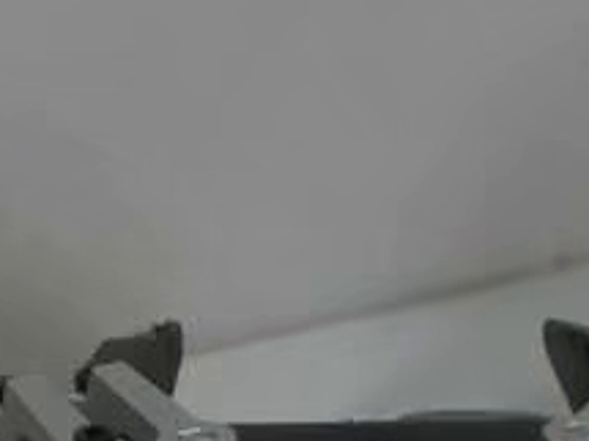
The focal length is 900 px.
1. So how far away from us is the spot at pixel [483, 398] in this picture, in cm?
approx. 52.9 cm
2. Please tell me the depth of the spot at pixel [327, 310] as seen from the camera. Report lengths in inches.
approx. 28.0 in
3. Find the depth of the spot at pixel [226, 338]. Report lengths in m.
approx. 0.725 m
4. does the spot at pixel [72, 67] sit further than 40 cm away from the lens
yes
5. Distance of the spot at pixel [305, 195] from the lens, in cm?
approx. 68.8 cm
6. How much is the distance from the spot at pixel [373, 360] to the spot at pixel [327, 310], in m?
approx. 0.099 m
